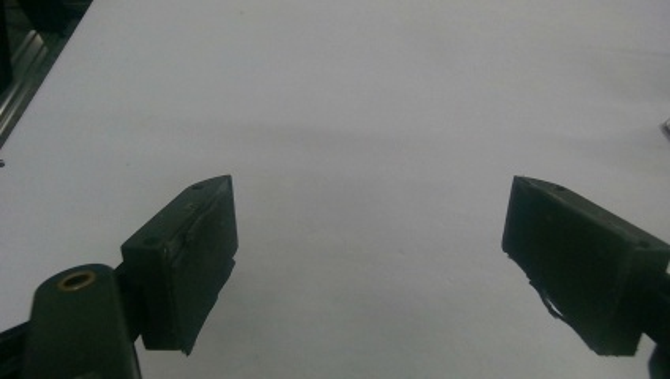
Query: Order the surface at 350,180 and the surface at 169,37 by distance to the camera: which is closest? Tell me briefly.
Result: That would be the surface at 350,180.
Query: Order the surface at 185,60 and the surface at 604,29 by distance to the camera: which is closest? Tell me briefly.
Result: That would be the surface at 185,60.
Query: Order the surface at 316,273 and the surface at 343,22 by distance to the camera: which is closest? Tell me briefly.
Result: That would be the surface at 316,273.
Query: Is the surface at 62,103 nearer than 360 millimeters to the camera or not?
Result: yes
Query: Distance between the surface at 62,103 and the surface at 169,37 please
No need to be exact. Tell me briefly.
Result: It comes to 65 millimeters.
